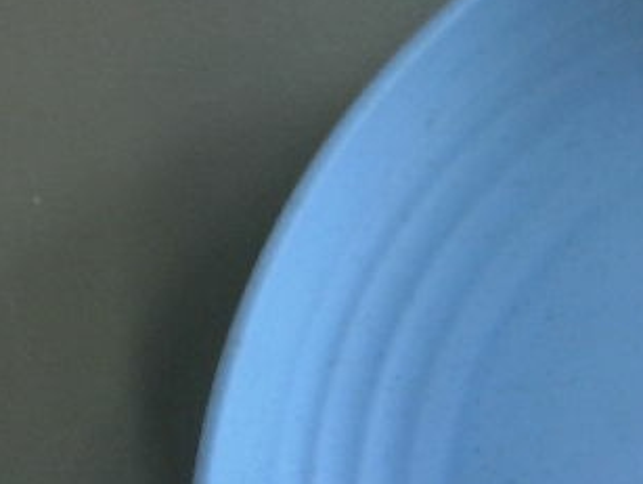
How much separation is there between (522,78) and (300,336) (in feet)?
0.181

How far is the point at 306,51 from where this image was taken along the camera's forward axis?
0.558 ft

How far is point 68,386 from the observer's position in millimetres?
164

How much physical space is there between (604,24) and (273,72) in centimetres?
5.5

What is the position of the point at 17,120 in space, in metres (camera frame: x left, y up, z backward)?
(0.052, 0.021, -0.160)

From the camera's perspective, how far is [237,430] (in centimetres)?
15.2

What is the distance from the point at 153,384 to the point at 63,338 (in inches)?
0.68

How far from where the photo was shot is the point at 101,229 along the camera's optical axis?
16.4 cm

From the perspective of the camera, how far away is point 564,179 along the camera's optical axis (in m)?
0.173

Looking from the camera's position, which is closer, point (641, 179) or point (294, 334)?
point (294, 334)

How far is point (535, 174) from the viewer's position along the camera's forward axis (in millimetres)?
171

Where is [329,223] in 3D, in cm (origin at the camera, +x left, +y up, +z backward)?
(-0.1, 0.3, -15.0)

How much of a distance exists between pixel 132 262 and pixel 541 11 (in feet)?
0.257

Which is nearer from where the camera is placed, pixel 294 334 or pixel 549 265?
pixel 294 334

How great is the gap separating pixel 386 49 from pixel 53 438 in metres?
0.089

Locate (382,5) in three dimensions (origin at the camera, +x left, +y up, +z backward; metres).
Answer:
(-0.011, 0.042, -0.172)

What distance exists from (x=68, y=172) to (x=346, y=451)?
2.58 inches

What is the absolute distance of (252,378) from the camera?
151mm

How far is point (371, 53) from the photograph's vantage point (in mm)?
172

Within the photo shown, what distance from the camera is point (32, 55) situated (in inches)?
6.32
